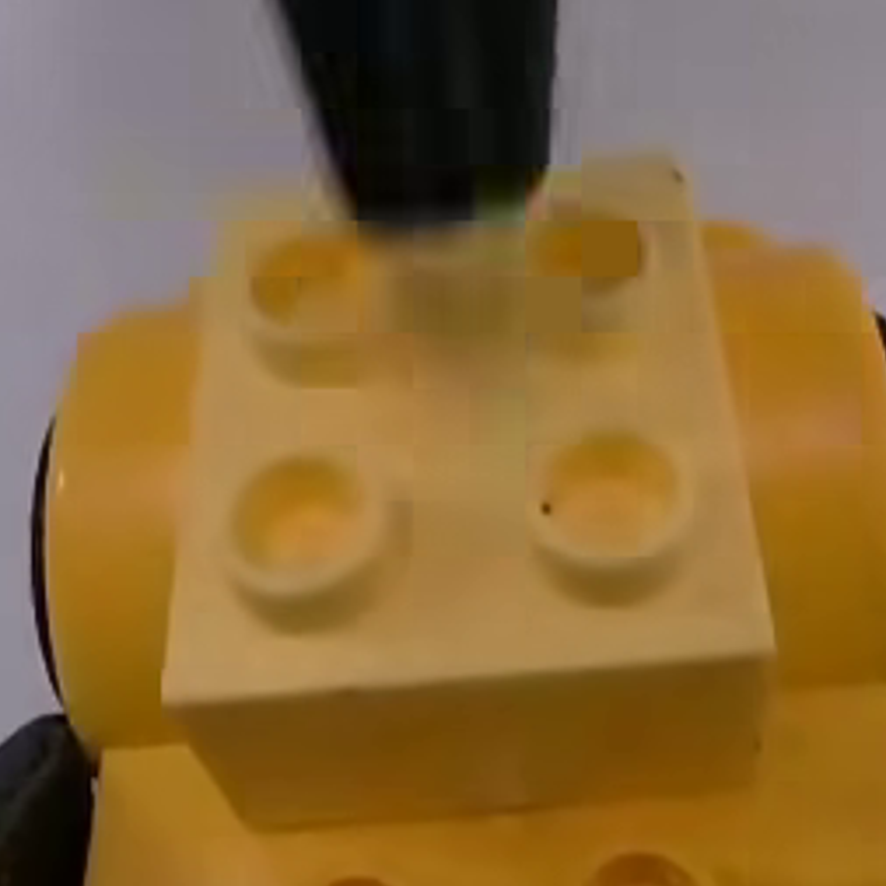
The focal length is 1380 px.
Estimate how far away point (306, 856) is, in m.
0.082
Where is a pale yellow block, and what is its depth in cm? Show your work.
Pixel: (464, 663)
Endpoints: (179, 544), (740, 460)
Size in pixels = √((740 - 179)² + (544 - 460)²) = 567 px
True size ≈ 3.1 cm
Depth = focal length · true size / size in pixels = 1380 · 3.1 / 567 = 7.5 cm
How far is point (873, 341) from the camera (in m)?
0.089
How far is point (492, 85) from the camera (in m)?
0.062
